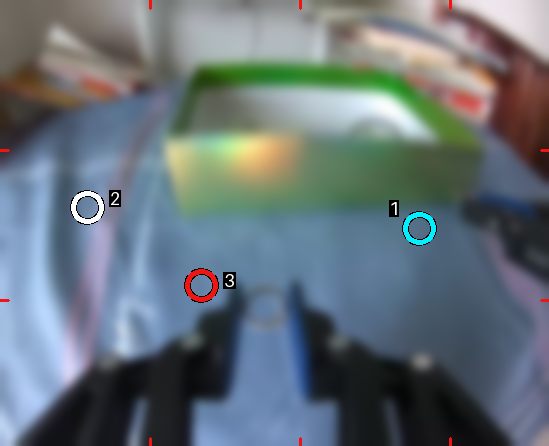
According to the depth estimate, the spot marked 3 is 17.2 cm from the camera.
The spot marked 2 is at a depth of 21.3 cm.
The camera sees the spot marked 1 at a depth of 21.6 cm.
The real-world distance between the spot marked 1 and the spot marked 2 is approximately 30.2 cm.
